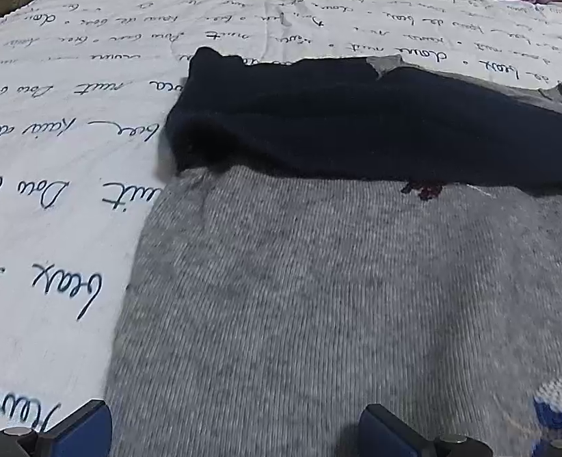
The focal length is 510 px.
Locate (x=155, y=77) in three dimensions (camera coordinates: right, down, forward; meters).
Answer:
(-0.093, -0.117, 0.370)

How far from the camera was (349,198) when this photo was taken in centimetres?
24.4

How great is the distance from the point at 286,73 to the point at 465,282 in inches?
8.27

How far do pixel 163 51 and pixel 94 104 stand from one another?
113mm

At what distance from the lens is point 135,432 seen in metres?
0.144

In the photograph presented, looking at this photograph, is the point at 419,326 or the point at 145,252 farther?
the point at 145,252

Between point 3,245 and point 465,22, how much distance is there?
54.8 centimetres

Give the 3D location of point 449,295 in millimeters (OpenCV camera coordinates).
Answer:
(67, 25, 193)

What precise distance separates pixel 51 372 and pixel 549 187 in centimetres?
26.9

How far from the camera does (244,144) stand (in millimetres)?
254

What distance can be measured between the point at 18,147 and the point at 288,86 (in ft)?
0.585

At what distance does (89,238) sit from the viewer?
0.730ft

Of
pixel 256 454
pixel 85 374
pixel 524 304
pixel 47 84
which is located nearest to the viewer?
pixel 256 454

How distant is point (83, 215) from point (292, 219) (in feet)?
0.331

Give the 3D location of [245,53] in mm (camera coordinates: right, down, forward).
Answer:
(-28, -151, 420)

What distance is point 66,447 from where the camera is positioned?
0.337 ft

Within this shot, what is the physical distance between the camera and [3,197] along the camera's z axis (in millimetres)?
246

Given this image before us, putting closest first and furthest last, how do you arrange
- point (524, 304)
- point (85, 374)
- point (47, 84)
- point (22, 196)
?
point (85, 374)
point (524, 304)
point (22, 196)
point (47, 84)

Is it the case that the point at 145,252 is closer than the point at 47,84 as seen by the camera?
Yes

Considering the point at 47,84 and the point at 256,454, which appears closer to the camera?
the point at 256,454

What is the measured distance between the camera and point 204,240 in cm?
21.2

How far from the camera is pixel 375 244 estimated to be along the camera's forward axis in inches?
8.61

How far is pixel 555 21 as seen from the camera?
0.631m
